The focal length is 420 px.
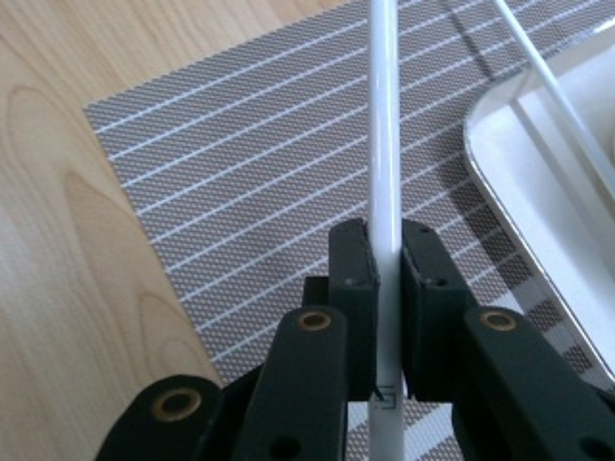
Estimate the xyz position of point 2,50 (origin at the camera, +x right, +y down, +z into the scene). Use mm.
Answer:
(-124, -73, 180)

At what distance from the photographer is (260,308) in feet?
0.537

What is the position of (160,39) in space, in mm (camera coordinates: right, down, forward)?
(-63, -83, 186)

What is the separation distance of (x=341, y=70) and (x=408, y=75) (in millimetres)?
31

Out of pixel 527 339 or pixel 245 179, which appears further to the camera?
pixel 245 179

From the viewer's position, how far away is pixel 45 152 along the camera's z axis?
17.2 centimetres

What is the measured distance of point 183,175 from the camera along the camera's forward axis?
0.173 meters

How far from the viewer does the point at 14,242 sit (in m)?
0.164

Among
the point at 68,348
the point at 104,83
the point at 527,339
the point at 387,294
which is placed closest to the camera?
the point at 527,339

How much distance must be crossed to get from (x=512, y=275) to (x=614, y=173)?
0.192 feet

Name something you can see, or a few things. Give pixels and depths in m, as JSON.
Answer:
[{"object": "thin white stick", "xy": [383, 145], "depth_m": 0.094}, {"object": "white tray", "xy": [531, 181], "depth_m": 0.180}]

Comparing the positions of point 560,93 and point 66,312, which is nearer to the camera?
point 66,312

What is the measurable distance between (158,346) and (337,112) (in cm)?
11.9

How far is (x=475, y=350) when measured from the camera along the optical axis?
0.210 feet

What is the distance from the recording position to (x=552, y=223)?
0.177 m

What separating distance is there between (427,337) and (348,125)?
4.94 inches

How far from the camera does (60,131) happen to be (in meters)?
0.174

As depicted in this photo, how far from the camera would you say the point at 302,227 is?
0.562ft
